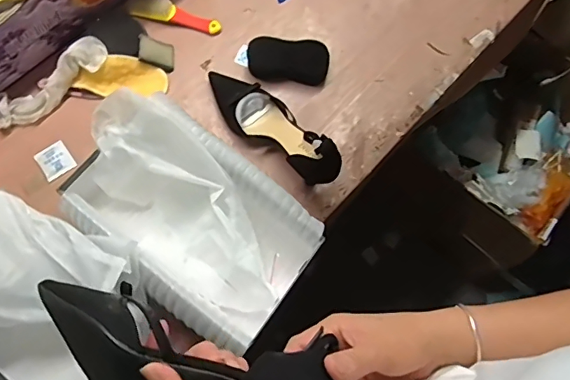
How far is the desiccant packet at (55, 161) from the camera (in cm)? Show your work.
Edges: (41, 170), (70, 153)
True span ~ 5.0 cm
Span in pixels = sqrt((70 - 41)**2 + (170 - 153)**2) = 34 px
Focal length ~ 480 px
Depth = focal length * true span / span in pixels = 480 * 5.0 / 34 = 70.6 cm
